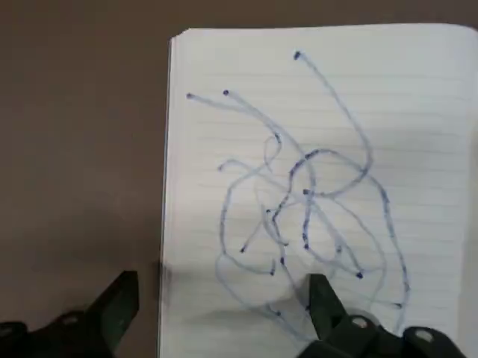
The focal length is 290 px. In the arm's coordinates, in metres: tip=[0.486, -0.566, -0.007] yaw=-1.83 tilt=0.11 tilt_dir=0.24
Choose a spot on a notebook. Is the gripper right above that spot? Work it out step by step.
Notebook: pixel (319, 153)
Going straight down, the gripper lands at: (225, 277)
Offset right in the picture: about 0.047 m
Offset up in the picture: about 0.065 m
Picture right, in the arm's axes = (cos(yaw), sin(yaw)) = (cos(-1.83), sin(-1.83)) = (-0.256, -0.967)
Picture up, in the arm's axes = (-sin(yaw), cos(yaw)) = (0.967, -0.256)
Move = offset right * picture right + offset up * picture up = 0.047 * (-0.256, -0.967) + 0.065 * (0.967, -0.256) = (0.051, -0.062) m
New position = tip + move = (0.486, -0.566) + (0.051, -0.062) = (0.537, -0.628) m
Distance to move = sqrt(0.051^2 + (-0.062)^2) = 0.080 m
Lined up (within 0.02 m)? 0.080 >= 0.02, so no
